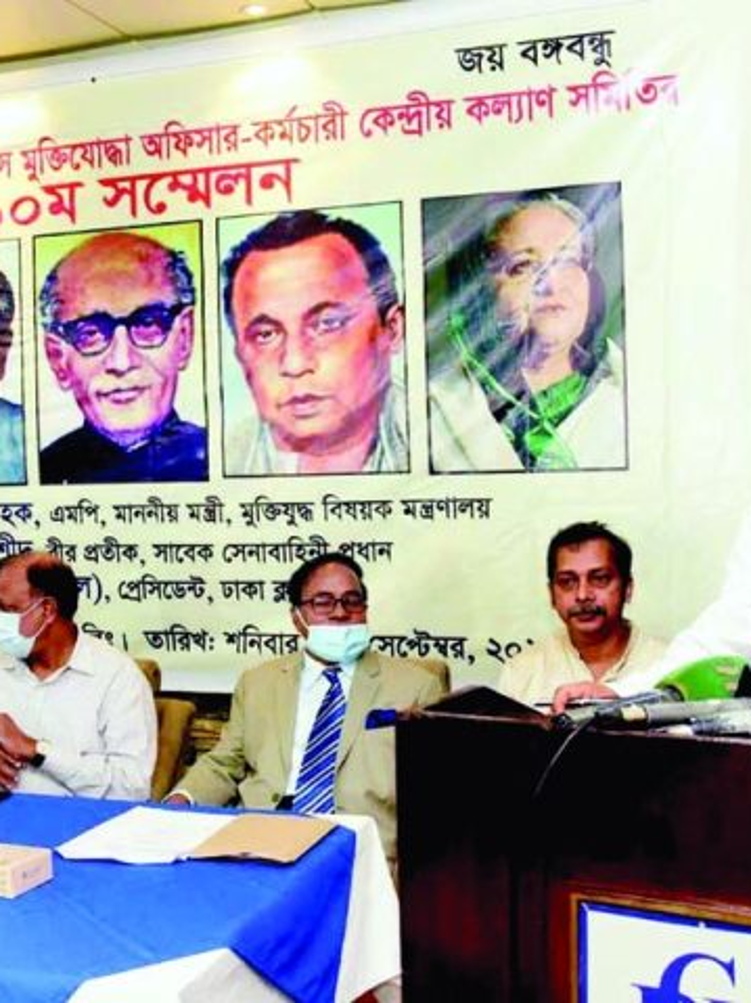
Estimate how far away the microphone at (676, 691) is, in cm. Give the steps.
Edge pixels: (560, 724), (749, 665)
True span across the line of sight: about 25.4 cm
Span in pixels = sqrt((749 - 560)^2 + (724 - 665)^2) = 198 px
Focal length: about 1290 px
Distance from the camera = focal length * true span / span in pixels = 1290 * 25.4 / 198 = 165.5 cm
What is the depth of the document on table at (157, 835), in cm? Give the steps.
Edge pixels: (55, 849), (235, 816)
True span across the line of sight: about 33.1 cm
Span in pixels = sqrt((235 - 55)^2 + (849 - 816)^2) = 183 px
Distance from the camera = focal length * true span / span in pixels = 1290 * 33.1 / 183 = 233.3 cm
